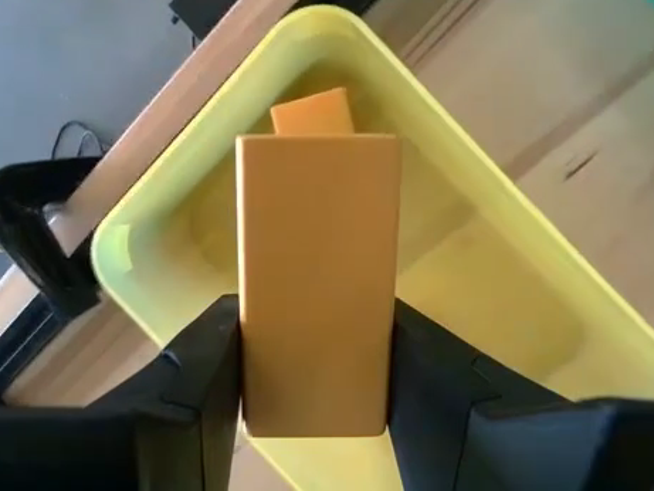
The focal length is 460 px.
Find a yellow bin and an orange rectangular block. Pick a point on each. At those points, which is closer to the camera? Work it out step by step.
Yellow bin: pixel (495, 276), depth: about 20.0 cm
Orange rectangular block: pixel (315, 180), depth: about 8.3 cm
Depths: 8.3 < 20.0
Answer: orange rectangular block
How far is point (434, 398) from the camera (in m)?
0.071
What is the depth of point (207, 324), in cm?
8.7
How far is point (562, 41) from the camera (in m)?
0.179
